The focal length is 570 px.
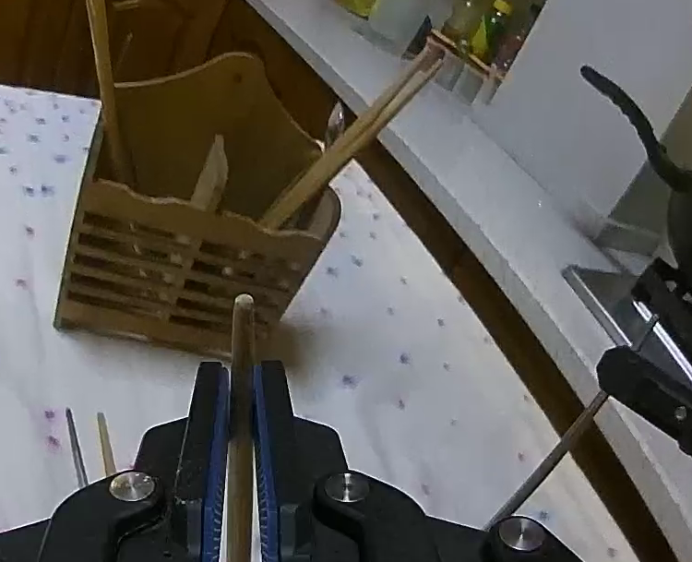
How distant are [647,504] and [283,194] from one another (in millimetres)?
431

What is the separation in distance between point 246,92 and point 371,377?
0.234 m

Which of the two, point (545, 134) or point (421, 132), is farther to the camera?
point (545, 134)

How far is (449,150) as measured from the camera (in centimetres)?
81.2

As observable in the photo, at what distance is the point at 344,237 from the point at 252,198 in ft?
0.725

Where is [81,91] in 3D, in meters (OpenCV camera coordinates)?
(-0.620, -0.451, 1.199)

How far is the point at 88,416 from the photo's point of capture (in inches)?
11.53

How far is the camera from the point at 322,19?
1.163 meters

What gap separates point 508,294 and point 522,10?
3.008 feet

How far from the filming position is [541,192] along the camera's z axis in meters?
0.896

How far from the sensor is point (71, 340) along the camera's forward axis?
1.061 ft

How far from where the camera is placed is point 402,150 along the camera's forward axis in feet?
2.443

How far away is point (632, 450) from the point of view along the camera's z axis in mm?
472

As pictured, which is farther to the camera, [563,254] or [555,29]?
[555,29]

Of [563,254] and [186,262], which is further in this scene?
[563,254]

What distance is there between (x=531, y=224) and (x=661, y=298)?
0.687 feet

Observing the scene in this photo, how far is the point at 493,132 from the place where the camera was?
1009 mm

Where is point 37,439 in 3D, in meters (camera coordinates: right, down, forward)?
(-0.160, 0.089, 0.264)

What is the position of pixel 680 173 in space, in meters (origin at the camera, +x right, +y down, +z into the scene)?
(0.435, -0.123, 0.630)

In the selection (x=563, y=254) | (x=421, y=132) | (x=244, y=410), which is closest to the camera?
(x=244, y=410)

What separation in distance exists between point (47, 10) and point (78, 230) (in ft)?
3.435

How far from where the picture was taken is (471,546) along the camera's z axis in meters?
0.084

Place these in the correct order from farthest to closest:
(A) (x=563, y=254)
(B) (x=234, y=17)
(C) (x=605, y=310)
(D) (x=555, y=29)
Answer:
1. (B) (x=234, y=17)
2. (D) (x=555, y=29)
3. (A) (x=563, y=254)
4. (C) (x=605, y=310)
